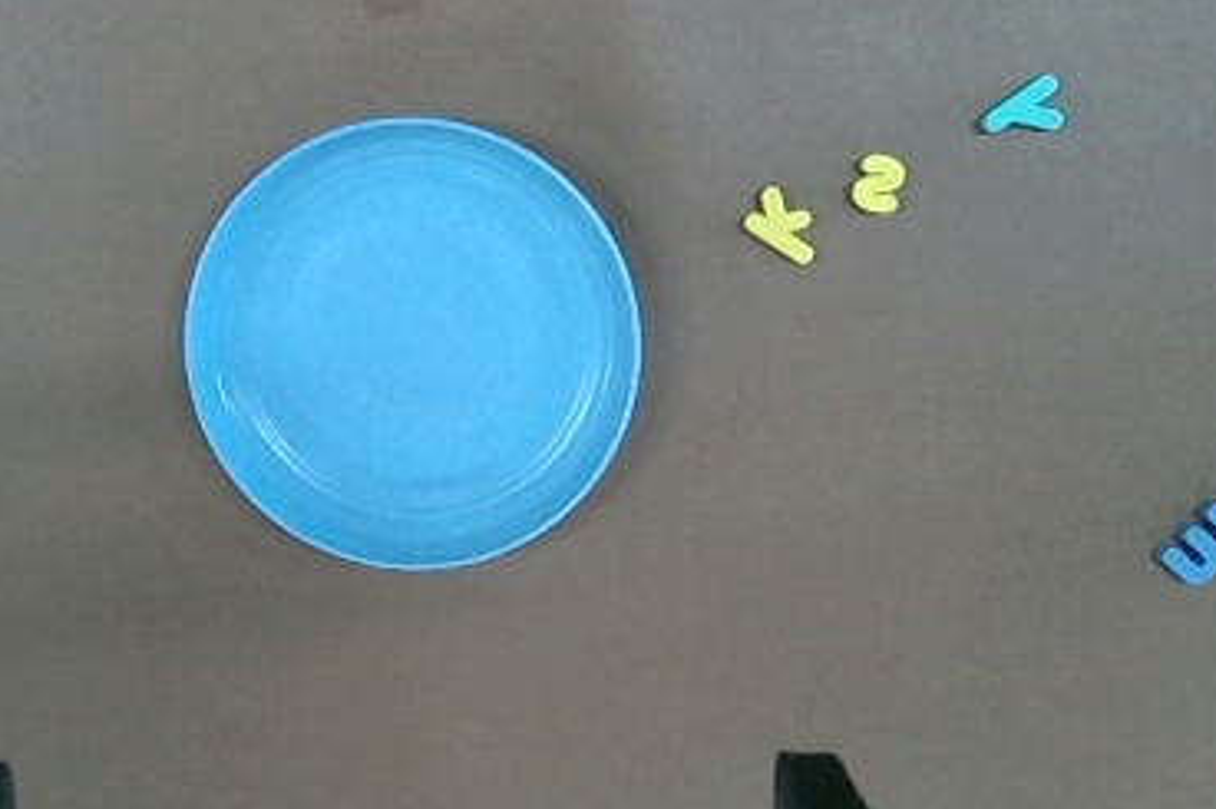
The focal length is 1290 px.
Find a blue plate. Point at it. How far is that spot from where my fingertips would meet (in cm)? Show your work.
Where the fingertips would meet: at (402, 782), depth ≈ 16.4 cm
Blue plate: at (411, 308), depth ≈ 56.8 cm
Forward = object depth - fingertip depth = 56.8 - 16.4 = 40.4 cm
Right of the fingertips ≈ -2.1 cm
Down from the fingertips ≈ -5.8 cm
Distance = sqrt(forward^2 + right^2 + down^2) = sqrt(40.4^2 + (-2.1)^2 + (-5.8)^2) = 40.9 cm
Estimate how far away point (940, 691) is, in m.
0.59
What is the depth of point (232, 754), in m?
0.61
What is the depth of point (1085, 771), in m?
0.59
